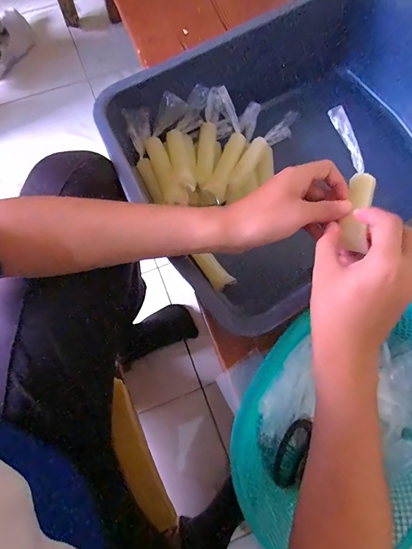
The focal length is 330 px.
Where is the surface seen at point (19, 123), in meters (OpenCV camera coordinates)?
(-0.535, -0.431, 0.940)

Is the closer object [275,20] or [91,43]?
[275,20]

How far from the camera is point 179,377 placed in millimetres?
753

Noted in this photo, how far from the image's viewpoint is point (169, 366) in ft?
2.479

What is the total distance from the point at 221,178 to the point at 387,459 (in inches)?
17.05

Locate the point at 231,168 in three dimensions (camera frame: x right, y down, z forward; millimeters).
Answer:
(39, -163, 502)

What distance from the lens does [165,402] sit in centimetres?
74.3

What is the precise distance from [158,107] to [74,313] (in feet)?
1.036

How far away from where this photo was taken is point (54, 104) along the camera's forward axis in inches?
36.42

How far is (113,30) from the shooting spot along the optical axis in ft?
3.300

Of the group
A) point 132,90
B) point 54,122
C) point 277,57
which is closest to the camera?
point 132,90

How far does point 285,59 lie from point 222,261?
31.7cm

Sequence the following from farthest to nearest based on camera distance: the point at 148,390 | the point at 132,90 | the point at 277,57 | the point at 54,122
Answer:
the point at 54,122
the point at 148,390
the point at 277,57
the point at 132,90

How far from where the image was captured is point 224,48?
44.1 cm

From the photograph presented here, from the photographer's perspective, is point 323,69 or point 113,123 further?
point 323,69

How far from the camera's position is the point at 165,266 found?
82.1 centimetres

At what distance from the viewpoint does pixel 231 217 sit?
29.4 cm

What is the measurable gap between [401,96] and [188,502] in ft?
2.762

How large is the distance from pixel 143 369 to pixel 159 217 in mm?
532

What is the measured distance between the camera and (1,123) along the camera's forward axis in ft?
3.083

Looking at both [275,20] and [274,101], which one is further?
[274,101]

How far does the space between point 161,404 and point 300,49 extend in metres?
0.720

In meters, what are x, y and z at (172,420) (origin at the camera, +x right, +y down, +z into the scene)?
(-0.075, 0.328, 0.739)
